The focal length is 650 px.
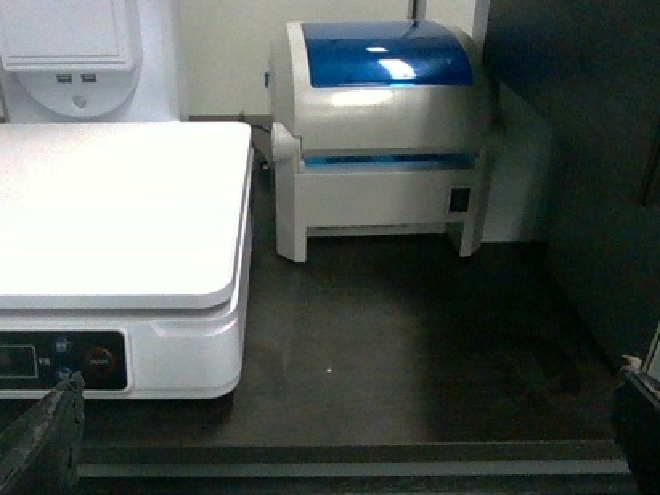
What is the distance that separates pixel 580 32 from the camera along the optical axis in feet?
1.118

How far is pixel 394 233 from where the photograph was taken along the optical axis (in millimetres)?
593

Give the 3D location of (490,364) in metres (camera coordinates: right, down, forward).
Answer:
(0.107, 0.078, 0.443)

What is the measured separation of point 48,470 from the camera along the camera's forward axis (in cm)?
8.3

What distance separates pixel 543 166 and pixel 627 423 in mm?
467

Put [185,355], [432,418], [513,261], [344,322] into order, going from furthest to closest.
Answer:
[513,261], [344,322], [432,418], [185,355]

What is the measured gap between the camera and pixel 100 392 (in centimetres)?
36.0

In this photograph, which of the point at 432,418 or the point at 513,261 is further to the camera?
the point at 513,261

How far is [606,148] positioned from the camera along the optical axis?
31.4 cm

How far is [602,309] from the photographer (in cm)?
45.1

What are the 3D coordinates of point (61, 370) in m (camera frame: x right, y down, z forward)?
(-0.150, 0.069, 0.350)

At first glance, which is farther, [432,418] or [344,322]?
[344,322]

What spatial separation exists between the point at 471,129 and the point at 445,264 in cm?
11.6

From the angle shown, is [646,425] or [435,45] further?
[435,45]

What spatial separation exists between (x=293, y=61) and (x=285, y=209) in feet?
0.382

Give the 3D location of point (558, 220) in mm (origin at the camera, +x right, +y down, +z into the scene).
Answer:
(179, -21, 525)

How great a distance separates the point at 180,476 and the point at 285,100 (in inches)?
11.24

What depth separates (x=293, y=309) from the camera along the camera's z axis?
49.3cm

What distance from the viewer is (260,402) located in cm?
40.0

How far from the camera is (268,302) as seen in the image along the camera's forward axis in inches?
19.62

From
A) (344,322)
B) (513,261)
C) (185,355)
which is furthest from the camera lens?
(513,261)

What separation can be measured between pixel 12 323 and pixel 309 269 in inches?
10.13

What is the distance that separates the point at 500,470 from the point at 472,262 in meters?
0.205
